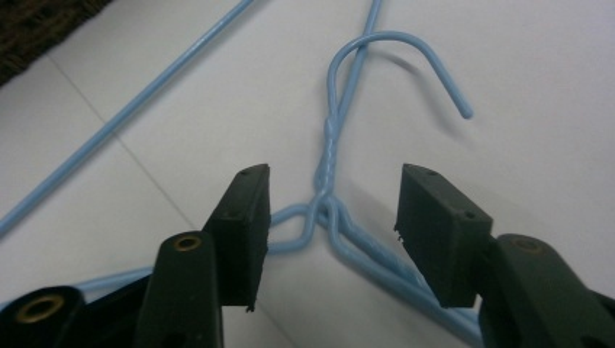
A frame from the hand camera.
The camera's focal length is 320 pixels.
<question>please estimate depth for the point at <559, 199>
Give it in mm. Roughly is fine.</question>
<answer>roughly 122 mm</answer>
<question>how far away is the point at <137, 92> from the camera in this shot
Give it in mm. Roughly is fine.</question>
<answer>roughly 169 mm</answer>
<question>Using depth, how far is the point at <559, 199> from the point at <327, 54>? Give it in mm. Roughly is fine.</question>
<answer>roughly 120 mm</answer>
<question>How far into the scene is the point at <327, 54>, counting from the camera? Give it in mm. Roughly is fine.</question>
<answer>roughly 161 mm</answer>
<question>Work out how far the point at <314, 312> is from the camera's viewpoint. Give it in mm. Roughly is fine.</question>
<answer>roughly 120 mm</answer>
<question>In three-dimensional space, how far apart are the point at <224, 277> and the point at <196, 319>? Give it in mm. Roughly is fine.</question>
<answer>roughly 24 mm</answer>
<question>If I drew a straight line from the point at <314, 312> to the point at <68, 312>, how long would it be? Give it in mm. Roughly is fine.</question>
<answer>roughly 86 mm</answer>
